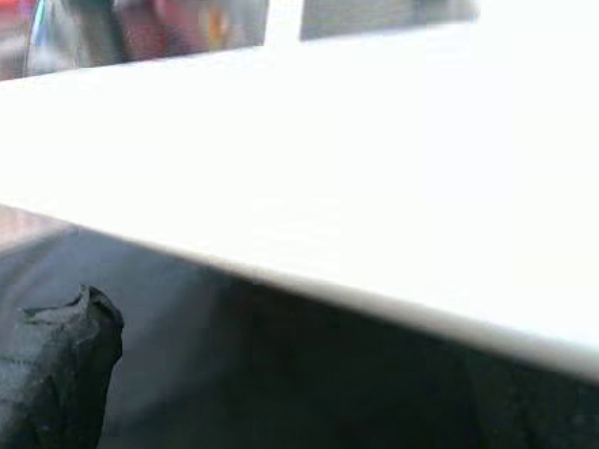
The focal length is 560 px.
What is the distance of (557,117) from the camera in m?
0.076

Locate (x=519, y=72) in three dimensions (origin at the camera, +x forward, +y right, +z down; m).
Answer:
(0.084, 0.032, -0.022)

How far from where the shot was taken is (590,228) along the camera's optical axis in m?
0.063

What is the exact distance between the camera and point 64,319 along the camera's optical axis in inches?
3.15

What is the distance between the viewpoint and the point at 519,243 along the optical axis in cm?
6.3

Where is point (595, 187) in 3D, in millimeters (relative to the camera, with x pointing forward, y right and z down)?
(67, 34, -4)

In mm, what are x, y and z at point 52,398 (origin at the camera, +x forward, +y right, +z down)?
(68, -32, 22)

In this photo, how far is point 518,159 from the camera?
0.237 feet

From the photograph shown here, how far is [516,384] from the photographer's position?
7.7 cm

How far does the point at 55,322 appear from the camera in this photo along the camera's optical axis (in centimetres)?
7.9

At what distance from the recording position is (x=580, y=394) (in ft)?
0.224

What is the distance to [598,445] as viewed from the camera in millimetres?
64
